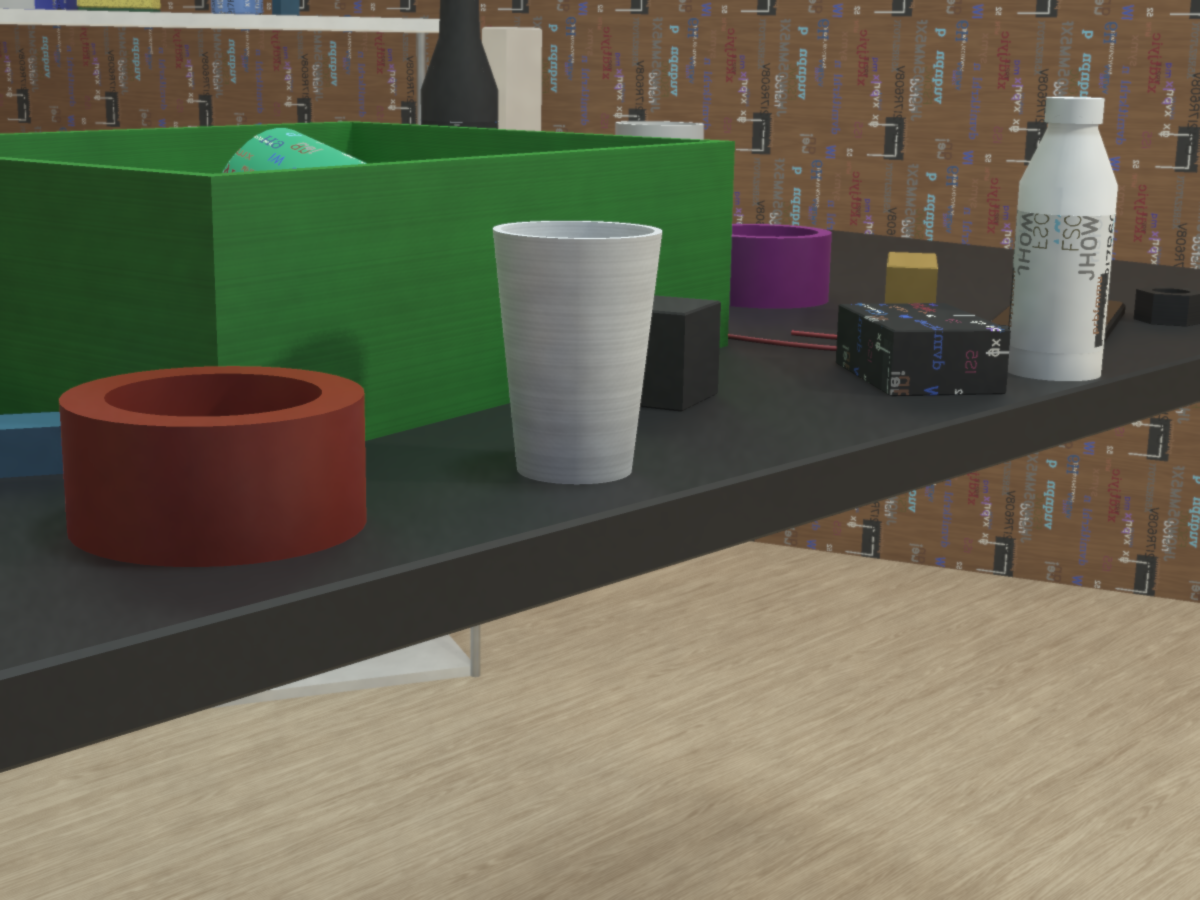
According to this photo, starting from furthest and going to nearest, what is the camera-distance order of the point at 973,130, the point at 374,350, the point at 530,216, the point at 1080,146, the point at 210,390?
the point at 973,130
the point at 1080,146
the point at 530,216
the point at 374,350
the point at 210,390

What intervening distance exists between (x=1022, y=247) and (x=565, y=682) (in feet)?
5.990

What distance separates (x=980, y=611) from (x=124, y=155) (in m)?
2.311

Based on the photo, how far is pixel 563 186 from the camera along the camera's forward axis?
0.827 m

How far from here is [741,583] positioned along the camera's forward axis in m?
3.142

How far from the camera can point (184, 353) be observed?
0.665 meters

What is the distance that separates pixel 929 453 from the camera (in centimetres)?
78.3

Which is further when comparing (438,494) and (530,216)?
(530,216)

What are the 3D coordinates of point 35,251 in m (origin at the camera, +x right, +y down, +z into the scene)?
(-0.241, -0.085, 0.707)

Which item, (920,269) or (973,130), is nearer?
(920,269)

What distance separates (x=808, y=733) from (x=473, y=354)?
176.9 cm

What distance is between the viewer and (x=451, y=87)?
1250mm

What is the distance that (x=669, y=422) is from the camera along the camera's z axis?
780 millimetres

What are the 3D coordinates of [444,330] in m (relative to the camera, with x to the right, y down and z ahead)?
(-0.072, -0.055, 0.767)

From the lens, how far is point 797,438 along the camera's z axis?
0.752m

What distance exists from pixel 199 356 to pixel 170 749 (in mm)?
1819

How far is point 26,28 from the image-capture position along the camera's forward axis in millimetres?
3882
